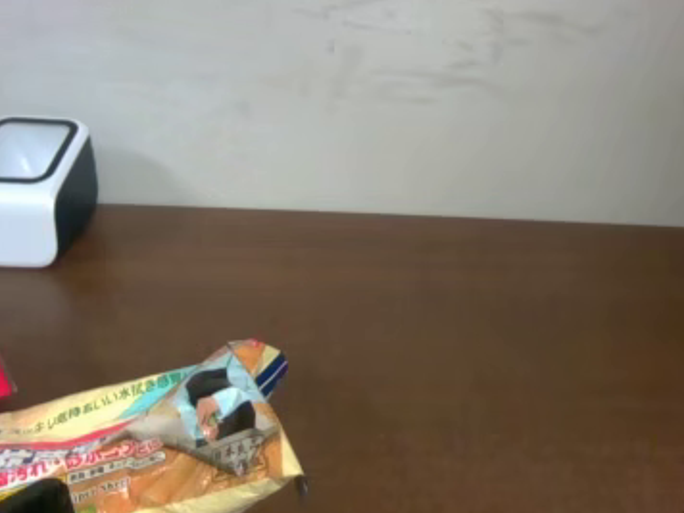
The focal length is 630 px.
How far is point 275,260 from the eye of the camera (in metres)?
0.533

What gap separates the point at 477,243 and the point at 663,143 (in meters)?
0.208

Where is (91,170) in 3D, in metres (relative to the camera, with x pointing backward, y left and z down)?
(-0.572, 0.223, -0.077)

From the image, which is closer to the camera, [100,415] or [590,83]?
[100,415]

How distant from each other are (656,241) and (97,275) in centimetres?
51.1

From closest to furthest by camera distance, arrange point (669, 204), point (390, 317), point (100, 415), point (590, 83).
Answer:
point (100, 415)
point (390, 317)
point (590, 83)
point (669, 204)

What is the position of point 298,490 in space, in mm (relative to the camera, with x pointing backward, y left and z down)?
(-308, 21, 117)

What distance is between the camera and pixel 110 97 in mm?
588

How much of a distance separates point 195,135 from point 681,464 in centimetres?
48.2

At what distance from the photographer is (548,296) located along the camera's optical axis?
0.493 meters

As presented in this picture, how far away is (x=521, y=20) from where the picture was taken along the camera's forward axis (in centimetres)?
54.5

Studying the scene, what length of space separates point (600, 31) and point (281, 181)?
32.1 centimetres

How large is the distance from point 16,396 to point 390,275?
281 mm

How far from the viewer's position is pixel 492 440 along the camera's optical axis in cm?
34.3

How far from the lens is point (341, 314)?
1.508 ft

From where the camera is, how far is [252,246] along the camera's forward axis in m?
0.554

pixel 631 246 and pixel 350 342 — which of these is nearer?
pixel 350 342

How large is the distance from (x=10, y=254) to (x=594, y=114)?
519mm

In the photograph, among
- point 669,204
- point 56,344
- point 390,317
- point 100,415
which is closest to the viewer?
point 100,415

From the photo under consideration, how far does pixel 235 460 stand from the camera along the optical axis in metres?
0.253

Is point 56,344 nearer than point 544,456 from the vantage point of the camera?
No

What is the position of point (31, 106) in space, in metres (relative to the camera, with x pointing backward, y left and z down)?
(-0.594, 0.285, -0.137)

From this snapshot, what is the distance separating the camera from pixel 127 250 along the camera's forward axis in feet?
1.769
